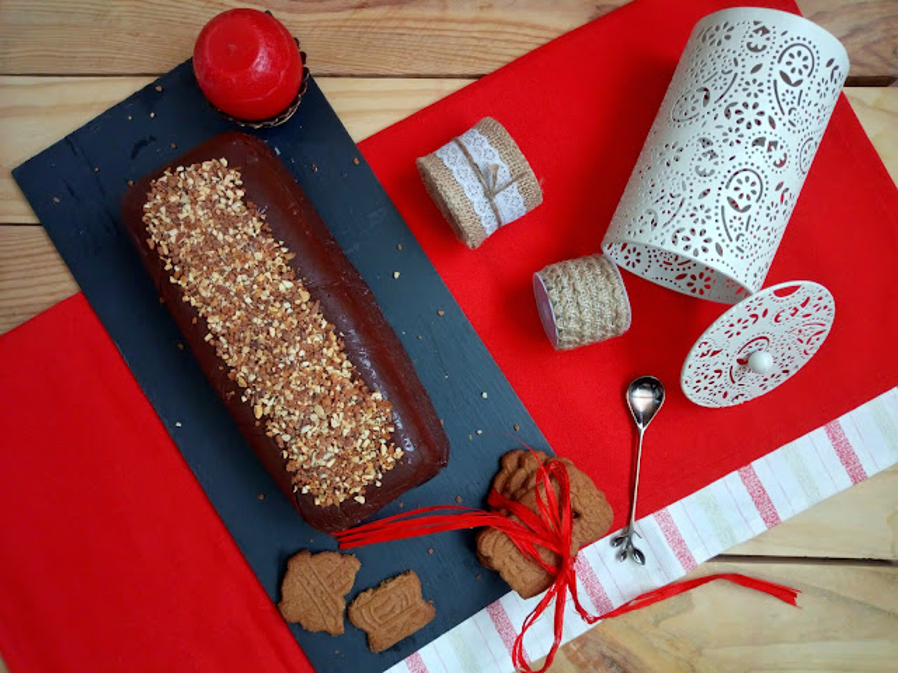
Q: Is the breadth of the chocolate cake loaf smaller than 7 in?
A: yes
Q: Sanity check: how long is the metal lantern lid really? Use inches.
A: 4.0 in
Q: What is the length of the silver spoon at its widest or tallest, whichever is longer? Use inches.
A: 4.6 in
